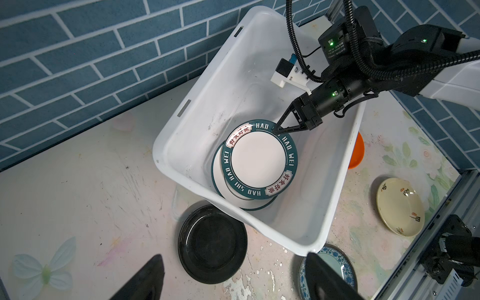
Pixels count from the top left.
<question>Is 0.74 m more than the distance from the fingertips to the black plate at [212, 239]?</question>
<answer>yep</answer>
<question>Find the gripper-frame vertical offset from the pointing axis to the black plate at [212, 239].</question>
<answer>down by 0.220 m</answer>
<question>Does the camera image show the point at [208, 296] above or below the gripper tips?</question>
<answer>below</answer>
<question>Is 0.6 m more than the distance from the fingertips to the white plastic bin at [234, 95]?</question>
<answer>yep</answer>
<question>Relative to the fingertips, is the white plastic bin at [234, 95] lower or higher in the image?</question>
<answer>higher</answer>
